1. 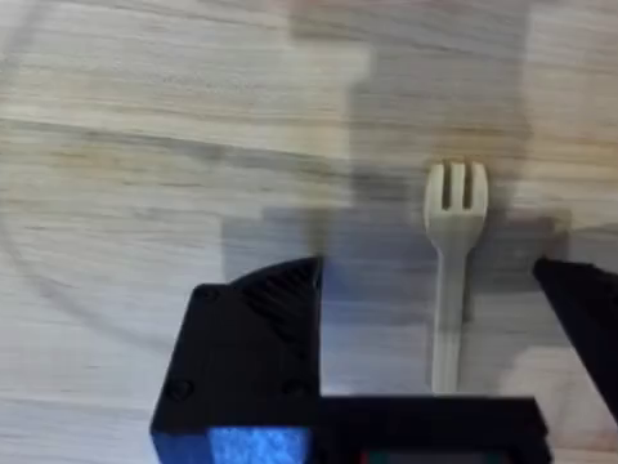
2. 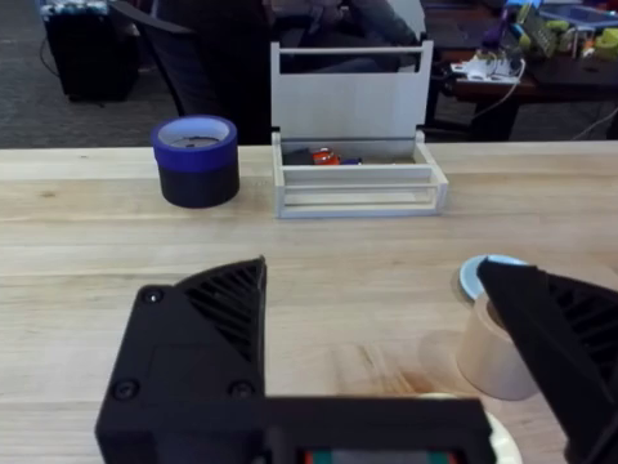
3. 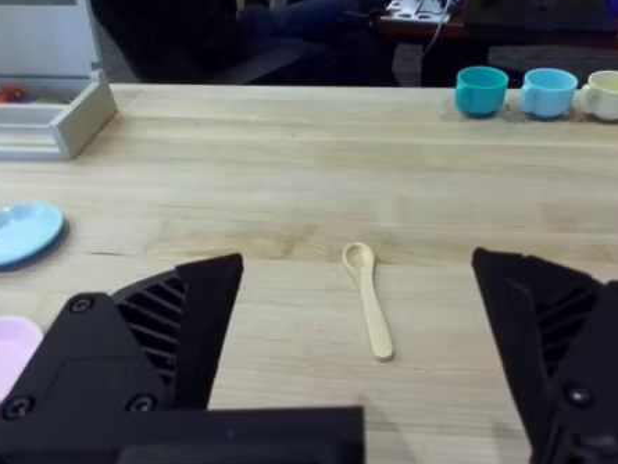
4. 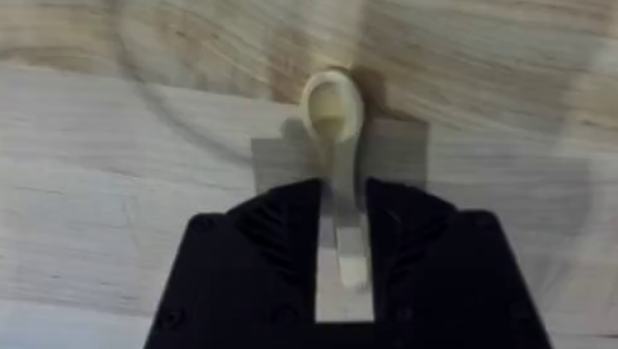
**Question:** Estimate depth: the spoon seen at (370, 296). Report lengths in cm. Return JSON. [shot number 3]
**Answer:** {"result_cm": 36.6}

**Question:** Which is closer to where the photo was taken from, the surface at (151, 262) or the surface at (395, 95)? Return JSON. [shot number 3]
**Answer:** {"result": "surface at (151, 262)"}

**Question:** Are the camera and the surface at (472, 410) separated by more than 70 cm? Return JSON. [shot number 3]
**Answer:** {"result": false}

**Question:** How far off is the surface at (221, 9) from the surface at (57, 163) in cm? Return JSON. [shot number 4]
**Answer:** {"result_cm": 10.6}

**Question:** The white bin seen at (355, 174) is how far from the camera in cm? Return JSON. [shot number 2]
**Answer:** {"result_cm": 53.1}

